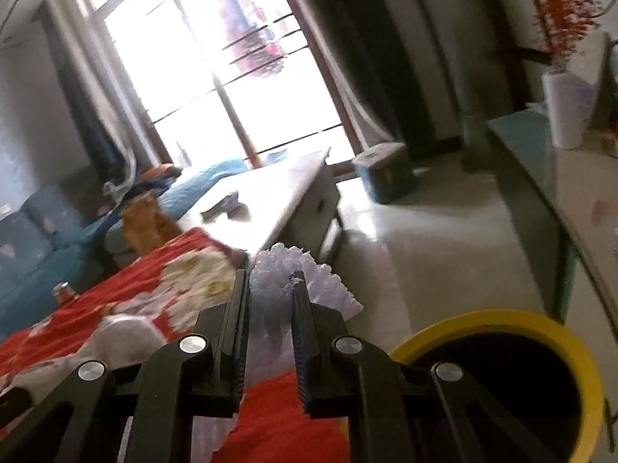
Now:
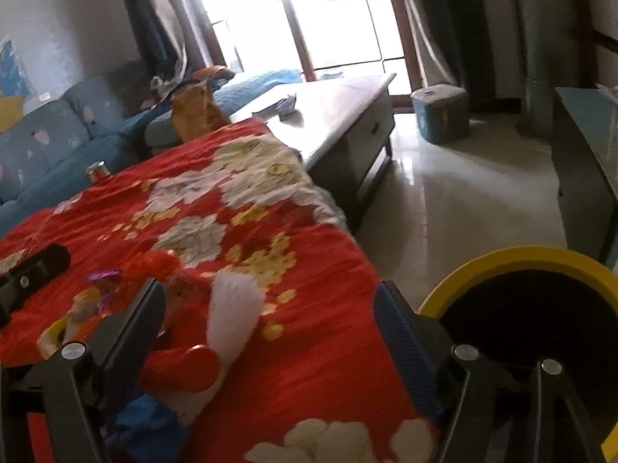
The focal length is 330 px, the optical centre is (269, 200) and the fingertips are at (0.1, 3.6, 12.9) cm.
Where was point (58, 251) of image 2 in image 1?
[21, 395]
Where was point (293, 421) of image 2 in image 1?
out of view
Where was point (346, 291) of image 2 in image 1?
[278, 400]
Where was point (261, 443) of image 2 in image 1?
out of view
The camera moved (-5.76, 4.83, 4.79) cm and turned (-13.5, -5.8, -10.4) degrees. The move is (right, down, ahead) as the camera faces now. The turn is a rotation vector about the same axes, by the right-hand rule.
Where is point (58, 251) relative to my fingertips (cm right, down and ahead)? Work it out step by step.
Same point in image 1: (21, 395)
Lens distortion: too large to triangulate
Depth by eye ≈ 16.2 cm
Right of the camera ≈ -12.3 cm
Down from the camera ≈ 3.0 cm
Offset = (right, down, depth) − fingertips = (-12.3, 3.0, 16.2) − (0.1, 3.6, 12.9) = (-12.4, -0.6, 3.3) cm
Between the fingers? no
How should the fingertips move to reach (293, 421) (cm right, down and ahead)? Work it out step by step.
Same point in image 1: out of view, so can't triangulate
Depth by eye ≈ 17.2 cm
Right of the camera ≈ 1.5 cm
Down from the camera ≈ 13.9 cm
Offset = (right, down, depth) − fingertips = (1.5, 13.9, 17.2) − (0.1, 3.6, 12.9) = (1.4, 10.3, 4.3) cm
Between the fingers? no
